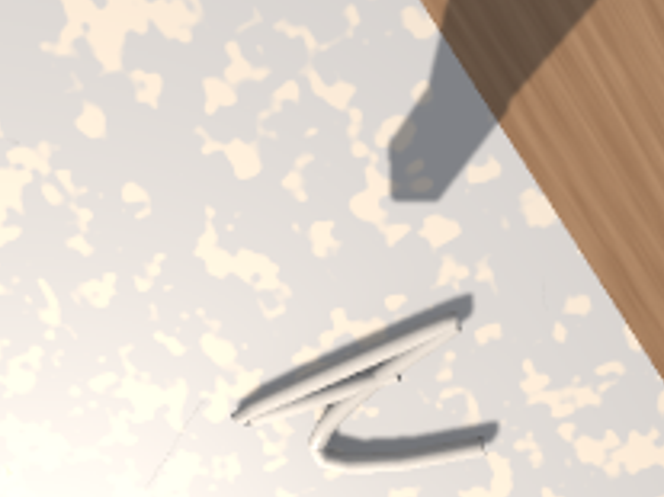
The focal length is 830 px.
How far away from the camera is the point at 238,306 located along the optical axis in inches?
7.61

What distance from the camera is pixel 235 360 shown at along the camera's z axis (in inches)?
7.79

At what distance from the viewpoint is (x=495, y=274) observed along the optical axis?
183mm

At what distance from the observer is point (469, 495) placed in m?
0.202

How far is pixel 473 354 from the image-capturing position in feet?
0.622

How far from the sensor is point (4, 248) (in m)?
0.196

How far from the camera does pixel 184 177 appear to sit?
0.608 ft
